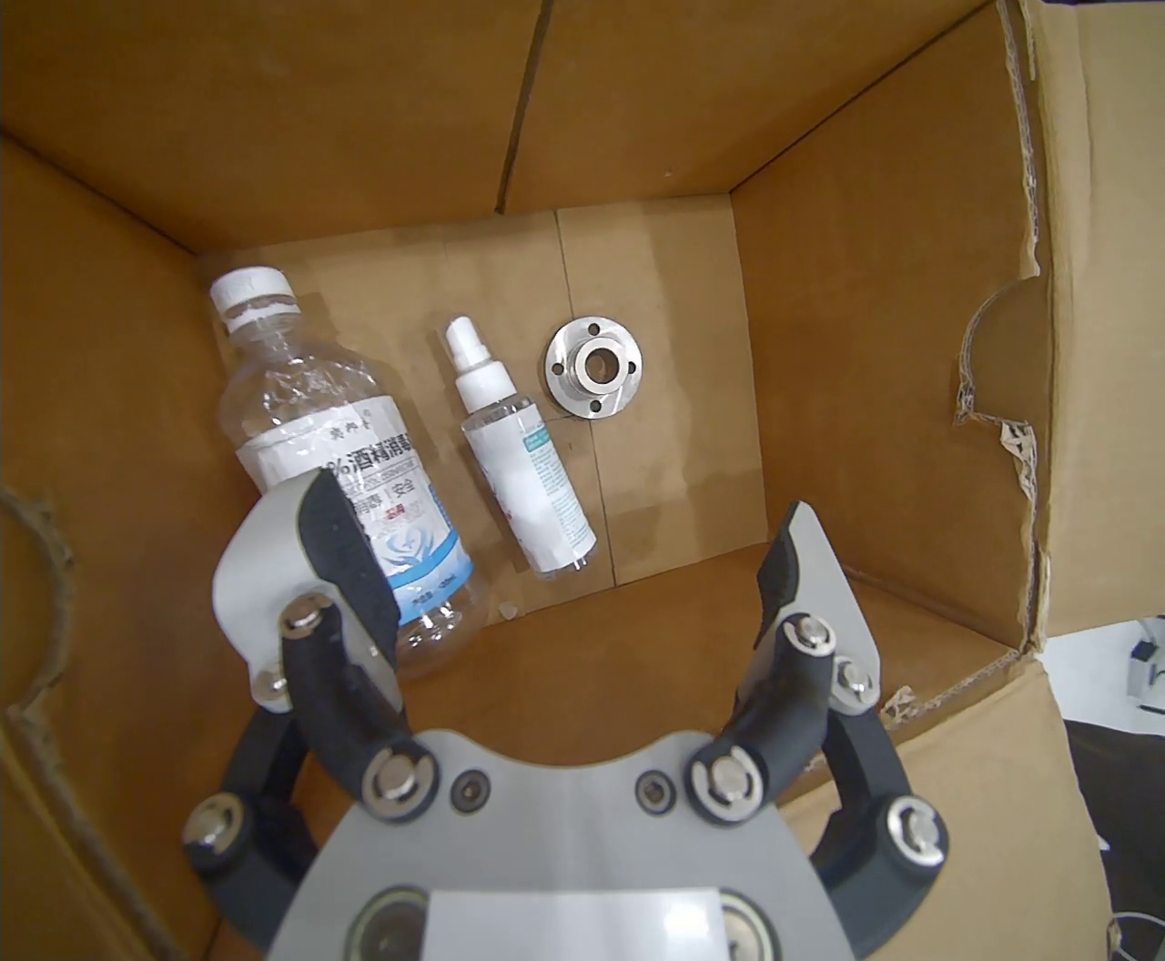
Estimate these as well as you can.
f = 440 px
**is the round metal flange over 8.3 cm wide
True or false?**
False.

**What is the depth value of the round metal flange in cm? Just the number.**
25.2

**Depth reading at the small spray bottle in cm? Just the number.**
21.4

